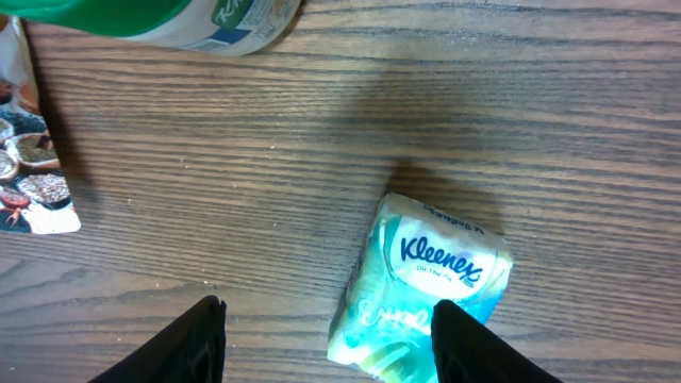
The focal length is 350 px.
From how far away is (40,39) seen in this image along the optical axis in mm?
169

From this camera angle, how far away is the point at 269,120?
153 mm

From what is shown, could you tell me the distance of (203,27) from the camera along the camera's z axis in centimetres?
9.6

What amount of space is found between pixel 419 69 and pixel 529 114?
44 millimetres

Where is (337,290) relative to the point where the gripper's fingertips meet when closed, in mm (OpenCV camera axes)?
(1, 14, 74)

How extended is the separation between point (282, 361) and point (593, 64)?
195 millimetres

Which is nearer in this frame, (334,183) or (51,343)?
(334,183)

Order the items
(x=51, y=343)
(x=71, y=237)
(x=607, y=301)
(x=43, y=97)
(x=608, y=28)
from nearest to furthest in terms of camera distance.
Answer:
(x=608, y=28) < (x=607, y=301) < (x=43, y=97) < (x=71, y=237) < (x=51, y=343)

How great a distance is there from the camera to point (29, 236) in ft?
0.688

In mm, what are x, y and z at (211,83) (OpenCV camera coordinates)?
(-57, -48, 155)

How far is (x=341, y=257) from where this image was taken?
0.536ft

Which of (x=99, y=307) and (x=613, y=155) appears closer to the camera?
(x=613, y=155)

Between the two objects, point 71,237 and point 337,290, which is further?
point 71,237

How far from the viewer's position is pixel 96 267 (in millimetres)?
203

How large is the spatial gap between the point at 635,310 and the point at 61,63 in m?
0.284

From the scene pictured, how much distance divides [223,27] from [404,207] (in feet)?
0.277

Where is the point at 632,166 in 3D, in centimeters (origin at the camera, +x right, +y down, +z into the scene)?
(10.9, -0.9, 12.5)

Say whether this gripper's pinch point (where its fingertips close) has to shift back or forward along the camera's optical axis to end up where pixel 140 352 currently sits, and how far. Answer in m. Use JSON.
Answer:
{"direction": "back", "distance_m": 0.031}

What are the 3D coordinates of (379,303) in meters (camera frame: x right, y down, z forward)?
(0.016, 0.043, 0.129)

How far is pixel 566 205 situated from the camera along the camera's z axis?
0.134 meters

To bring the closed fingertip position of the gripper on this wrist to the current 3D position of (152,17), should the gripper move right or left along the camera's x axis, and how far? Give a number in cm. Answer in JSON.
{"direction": "left", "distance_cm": 4.3}

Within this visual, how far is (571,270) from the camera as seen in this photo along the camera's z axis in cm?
14.0

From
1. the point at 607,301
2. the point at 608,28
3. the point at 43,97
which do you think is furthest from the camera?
the point at 43,97

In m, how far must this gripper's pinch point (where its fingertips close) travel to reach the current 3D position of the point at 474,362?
0.038

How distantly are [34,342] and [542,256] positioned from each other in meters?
0.318

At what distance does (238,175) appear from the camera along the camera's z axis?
164mm

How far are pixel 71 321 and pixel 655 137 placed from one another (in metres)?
0.320
